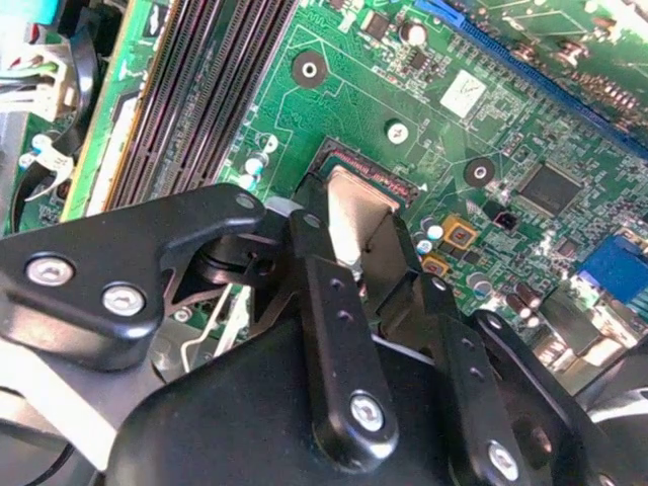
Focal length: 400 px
> Point (x=209, y=172) or point (x=134, y=264): which one is nearer the camera?
(A) point (x=134, y=264) (B) point (x=209, y=172)
A
> Say the depth of point (x=589, y=27).
(A) 31.0 centimeters (B) 15.5 centimeters (C) 7.8 centimeters
C
> What's the range from the camera to point (x=452, y=36)?
(A) 60.3 centimeters (B) 13.3 centimeters (C) 6.3 centimeters (D) 28.4 centimeters
B
> please estimate depth for point (x=219, y=87)
(A) 6.9 centimeters (B) 13.5 centimeters (C) 26.5 centimeters
B
> What's the as-the-crow-flies distance from point (x=589, y=27) to point (x=452, y=36)?
(A) 3.2 centimeters (B) 6.3 centimeters (C) 12.2 centimeters
B
